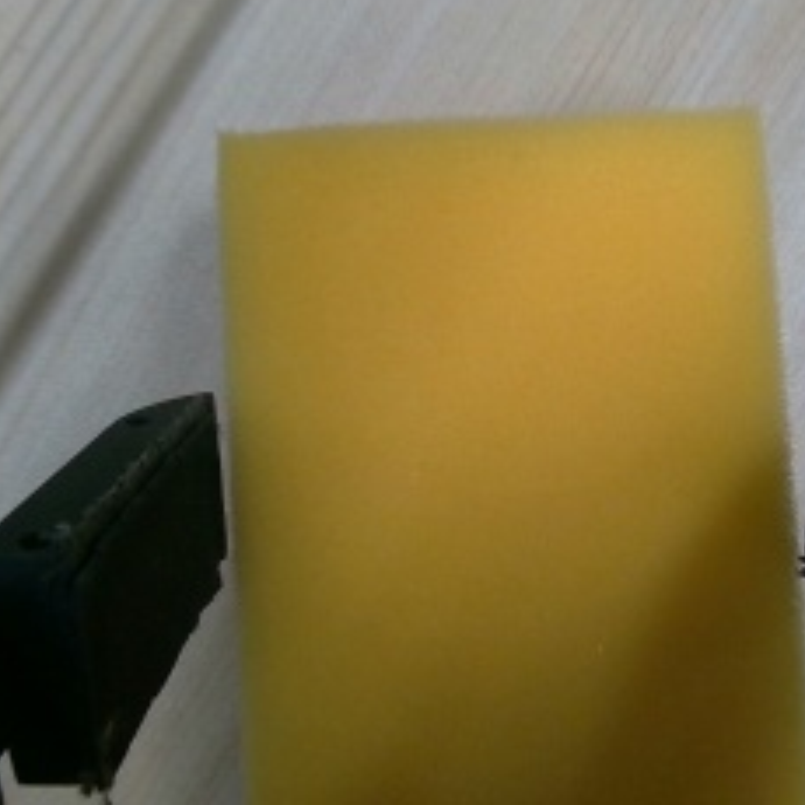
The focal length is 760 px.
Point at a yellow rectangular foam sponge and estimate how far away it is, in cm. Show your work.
Location: (519, 638)
Opposite edges: (231, 483), (780, 455)
Size in pixels = sqrt((780 - 231)^2 + (483 - 455)^2) = 550 px
Real size ≈ 6.2 cm
Depth = focal length * real size / size in pixels = 760 * 6.2 / 550 = 8.6 cm
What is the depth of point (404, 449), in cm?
9.1
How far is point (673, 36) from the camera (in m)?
0.127
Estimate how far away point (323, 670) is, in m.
0.079
